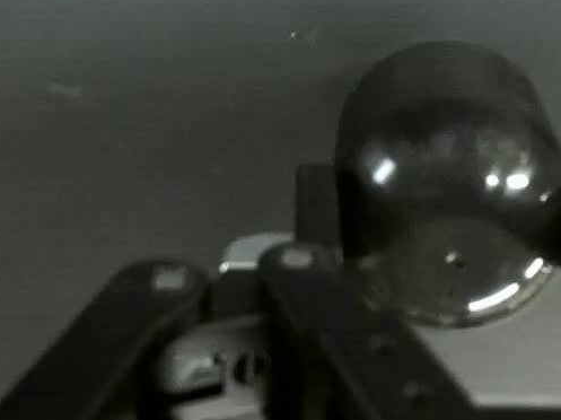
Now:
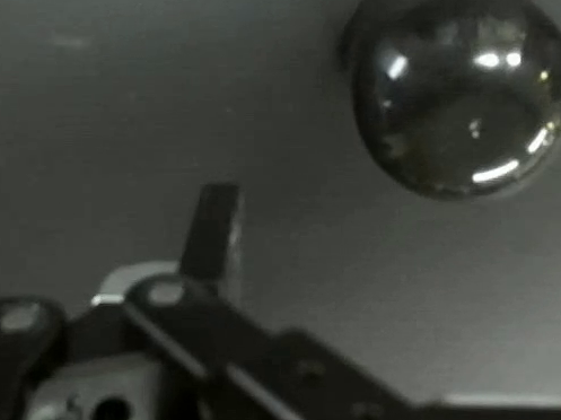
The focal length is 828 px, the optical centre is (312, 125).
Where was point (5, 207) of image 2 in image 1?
out of view
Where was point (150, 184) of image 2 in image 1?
[132, 232]
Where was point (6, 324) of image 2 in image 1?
on the gripper
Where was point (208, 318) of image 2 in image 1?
on the gripper
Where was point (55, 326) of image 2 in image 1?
on the gripper
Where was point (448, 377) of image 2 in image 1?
out of view
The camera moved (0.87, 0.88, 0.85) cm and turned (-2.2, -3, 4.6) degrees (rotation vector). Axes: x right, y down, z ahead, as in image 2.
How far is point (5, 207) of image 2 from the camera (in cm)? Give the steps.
Same point in image 1: out of view, so can't triangulate
Depth ≈ 24.3 cm
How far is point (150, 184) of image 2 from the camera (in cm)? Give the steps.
Same point in image 1: (132, 232)
Lens distortion: small
Corrected for the turn = (132, 232) rotated by (2.2, 3, -4.6) degrees = (185, 211)
Shift in x = 185 - 150 = 35 px
Pixels from centre = 185 - 312 = -127 px
Depth = (focal length × move right - pixels from centre × move ahead) / shift = (828 × 0.87 - (-127) × 0.85) / 35 = (720.36 - (-107.95)) / 35 = 828.31 / 35 = 23.7 cm
